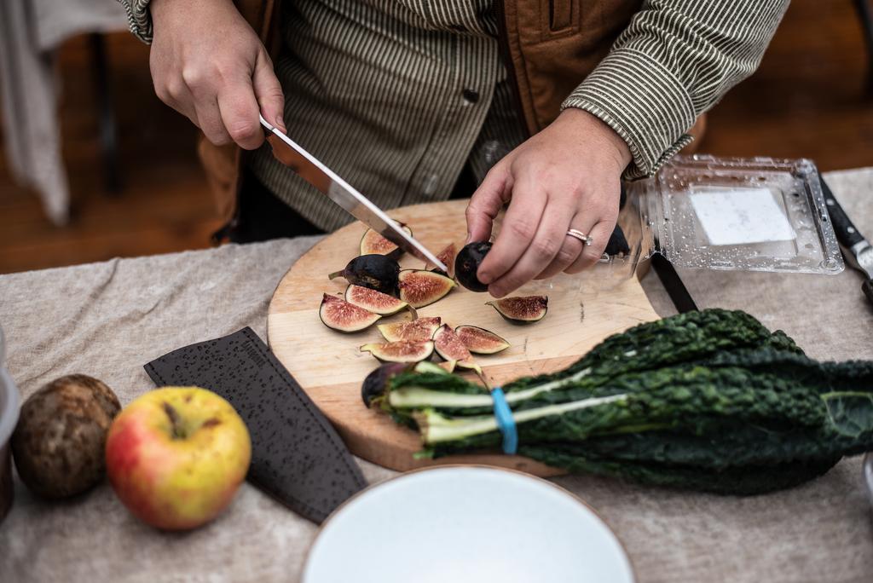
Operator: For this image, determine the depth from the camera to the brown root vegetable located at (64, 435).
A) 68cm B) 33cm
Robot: A) 68cm
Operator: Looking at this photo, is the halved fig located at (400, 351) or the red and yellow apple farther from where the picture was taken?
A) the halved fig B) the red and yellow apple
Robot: A) the halved fig
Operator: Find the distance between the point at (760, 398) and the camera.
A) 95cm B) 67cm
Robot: B) 67cm
